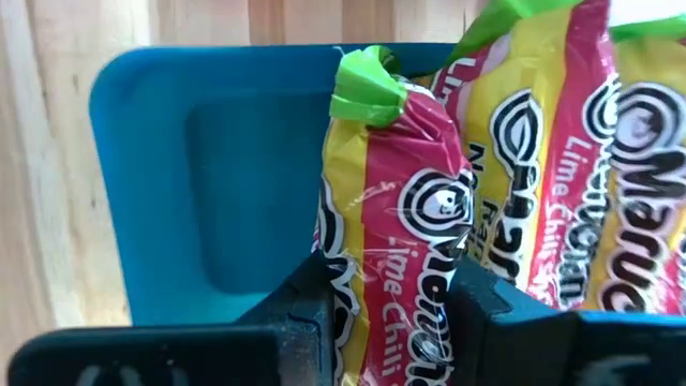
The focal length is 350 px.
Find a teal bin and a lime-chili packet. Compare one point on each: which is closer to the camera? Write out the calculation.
Teal bin: pixel (204, 171), depth: about 17.5 cm
Lime-chili packet: pixel (413, 232), depth: about 7.3 cm
Depths: 7.3 < 17.5
Closer to the camera: lime-chili packet
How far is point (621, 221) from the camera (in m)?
0.095
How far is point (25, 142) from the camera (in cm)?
15.7
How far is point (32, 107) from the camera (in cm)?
15.5
